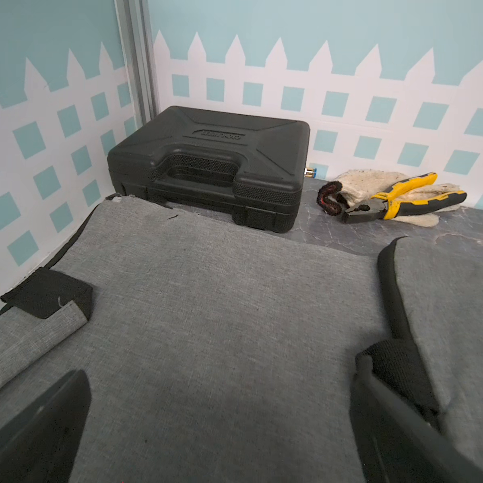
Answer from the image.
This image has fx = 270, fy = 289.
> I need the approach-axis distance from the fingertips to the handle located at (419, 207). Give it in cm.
24.7
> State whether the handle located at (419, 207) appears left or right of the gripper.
right
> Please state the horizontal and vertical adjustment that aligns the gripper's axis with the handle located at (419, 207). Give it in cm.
right 24.9 and down 3.1
